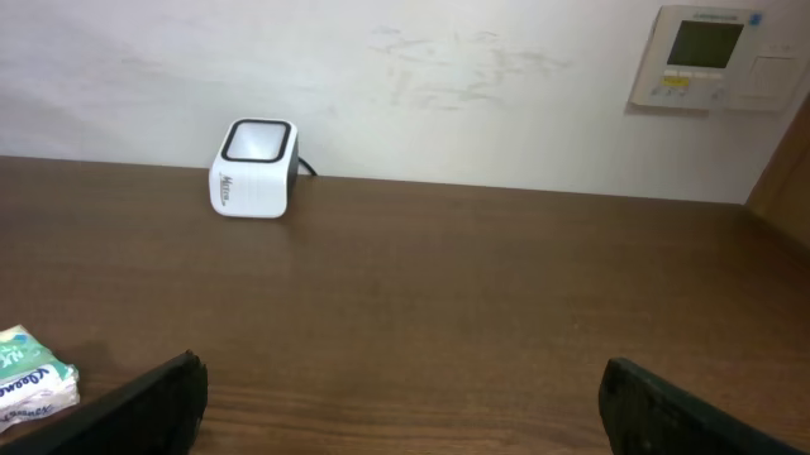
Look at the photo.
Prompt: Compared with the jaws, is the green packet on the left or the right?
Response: left

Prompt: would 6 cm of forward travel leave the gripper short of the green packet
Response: yes

